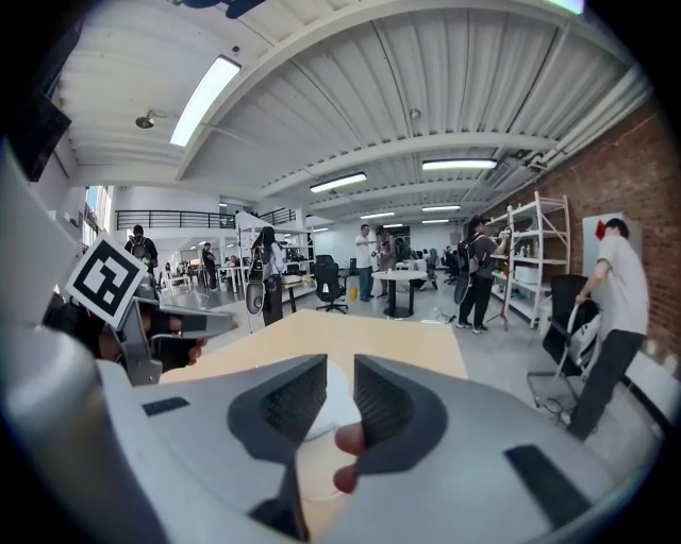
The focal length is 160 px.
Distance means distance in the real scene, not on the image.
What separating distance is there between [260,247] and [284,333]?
156.3 centimetres

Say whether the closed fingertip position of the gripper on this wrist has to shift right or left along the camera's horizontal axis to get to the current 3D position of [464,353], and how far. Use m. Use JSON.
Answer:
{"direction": "right", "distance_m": 1.448}

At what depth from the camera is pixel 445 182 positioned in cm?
325.5

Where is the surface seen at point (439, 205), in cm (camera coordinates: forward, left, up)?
(428.2, -304.0, 211.3)

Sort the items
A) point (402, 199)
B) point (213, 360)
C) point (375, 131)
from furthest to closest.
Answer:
1. point (402, 199)
2. point (375, 131)
3. point (213, 360)

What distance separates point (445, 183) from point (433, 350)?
4.309m

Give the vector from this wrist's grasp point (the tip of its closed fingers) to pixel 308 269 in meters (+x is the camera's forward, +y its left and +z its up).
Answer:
(4.804, 1.029, 0.193)

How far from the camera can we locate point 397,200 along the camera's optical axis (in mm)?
4497

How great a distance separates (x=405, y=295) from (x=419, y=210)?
8.980 ft

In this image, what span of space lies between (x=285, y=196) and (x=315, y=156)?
1.822 m

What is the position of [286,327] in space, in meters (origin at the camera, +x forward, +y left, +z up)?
(0.900, 0.325, -0.321)

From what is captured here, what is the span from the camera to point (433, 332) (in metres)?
0.720

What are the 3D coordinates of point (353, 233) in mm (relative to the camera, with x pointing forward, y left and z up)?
(5145, -406, 1333)

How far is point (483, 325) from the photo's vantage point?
1.799 m

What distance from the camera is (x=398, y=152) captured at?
6.604 feet

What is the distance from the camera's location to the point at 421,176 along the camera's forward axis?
317.4 centimetres

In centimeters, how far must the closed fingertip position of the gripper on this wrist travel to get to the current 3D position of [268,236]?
225.5

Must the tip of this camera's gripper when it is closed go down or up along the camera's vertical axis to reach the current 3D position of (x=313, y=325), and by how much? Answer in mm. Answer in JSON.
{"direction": "down", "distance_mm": 260}

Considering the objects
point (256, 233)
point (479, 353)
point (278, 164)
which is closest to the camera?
point (479, 353)

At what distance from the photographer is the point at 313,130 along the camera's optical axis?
5.578 feet

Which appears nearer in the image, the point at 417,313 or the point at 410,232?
the point at 417,313

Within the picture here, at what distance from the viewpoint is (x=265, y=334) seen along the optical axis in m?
0.801

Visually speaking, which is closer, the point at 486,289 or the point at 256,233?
the point at 486,289

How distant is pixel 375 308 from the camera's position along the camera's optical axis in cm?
316.3

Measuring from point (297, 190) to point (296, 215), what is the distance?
0.972 metres

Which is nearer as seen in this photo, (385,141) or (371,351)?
(371,351)

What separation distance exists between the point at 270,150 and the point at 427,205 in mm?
4463
